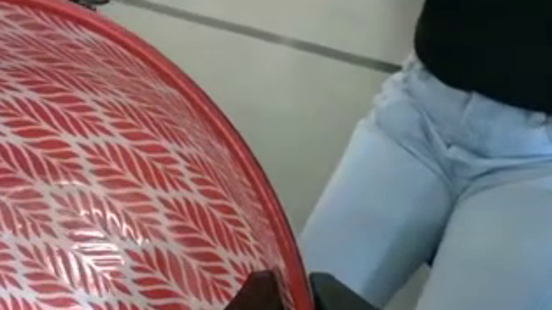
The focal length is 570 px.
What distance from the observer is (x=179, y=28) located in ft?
6.879

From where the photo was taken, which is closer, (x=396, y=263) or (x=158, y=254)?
(x=158, y=254)

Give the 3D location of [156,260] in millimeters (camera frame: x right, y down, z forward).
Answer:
(-29, 25, 134)

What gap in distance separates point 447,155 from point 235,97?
111.7 cm

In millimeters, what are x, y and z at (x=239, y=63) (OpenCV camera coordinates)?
(-125, -298, 1899)

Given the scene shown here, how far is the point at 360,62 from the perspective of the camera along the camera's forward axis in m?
1.869

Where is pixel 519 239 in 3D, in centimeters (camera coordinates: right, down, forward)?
(26.7, 9.3, 63.4)

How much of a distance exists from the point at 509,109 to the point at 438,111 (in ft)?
0.264

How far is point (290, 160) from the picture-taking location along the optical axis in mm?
1541

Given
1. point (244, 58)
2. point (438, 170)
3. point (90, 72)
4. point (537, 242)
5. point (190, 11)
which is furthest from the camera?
point (190, 11)

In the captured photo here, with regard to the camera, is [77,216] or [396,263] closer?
[77,216]

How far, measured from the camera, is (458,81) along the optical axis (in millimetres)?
696

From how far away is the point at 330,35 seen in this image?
198.5 centimetres

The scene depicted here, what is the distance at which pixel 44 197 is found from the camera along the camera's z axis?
14.0 centimetres

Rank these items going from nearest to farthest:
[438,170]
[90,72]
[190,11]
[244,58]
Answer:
[90,72]
[438,170]
[244,58]
[190,11]

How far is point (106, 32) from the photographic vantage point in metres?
0.113

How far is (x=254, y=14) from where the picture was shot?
212.2cm

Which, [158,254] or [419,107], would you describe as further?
[419,107]

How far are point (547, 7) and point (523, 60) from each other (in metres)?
0.060

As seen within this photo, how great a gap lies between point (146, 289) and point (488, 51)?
60.2 cm

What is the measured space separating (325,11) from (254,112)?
24.68 inches

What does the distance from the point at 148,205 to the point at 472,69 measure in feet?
2.000

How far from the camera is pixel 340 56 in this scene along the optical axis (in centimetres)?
191.3
